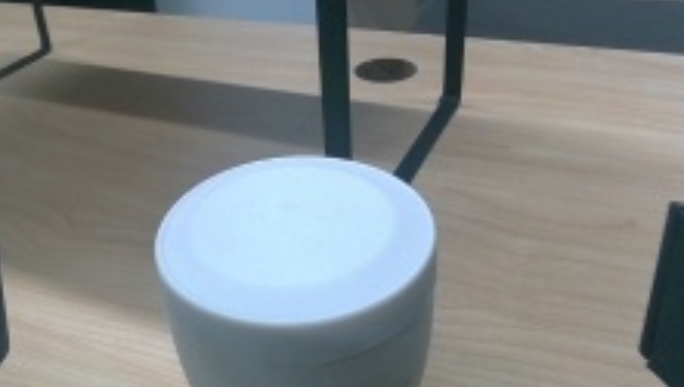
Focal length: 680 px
Depth reading at the jar near (x=298, y=273)?
a) 1.3 cm b) 2.7 cm c) 5.9 cm d) 12.8 cm
d)
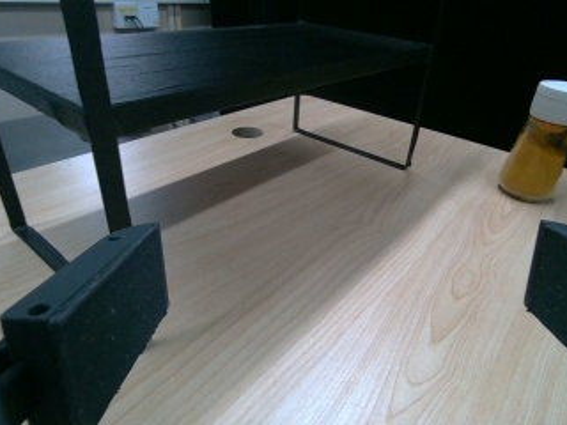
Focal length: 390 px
Depth reading at the jar near (x=544, y=139)?
a) 26.4 cm b) 53.9 cm c) 37.7 cm
b)
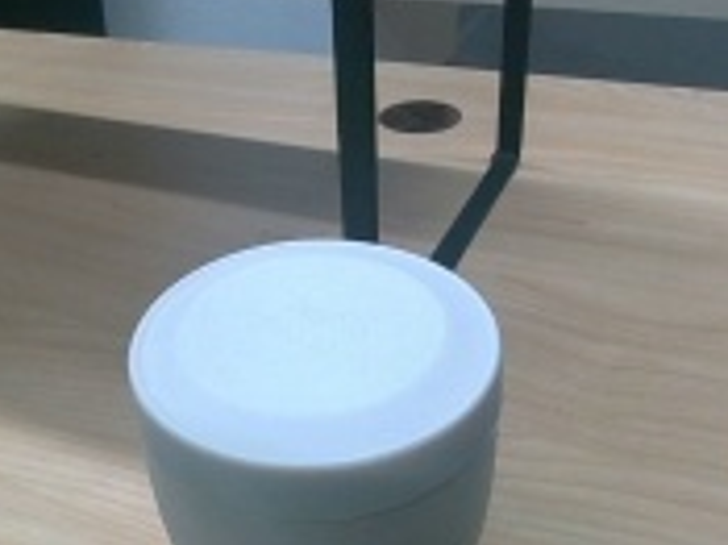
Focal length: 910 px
Depth reading at the white lid near (x=318, y=376)?
a) 24.8 cm b) 7.3 cm c) 13.5 cm
c)
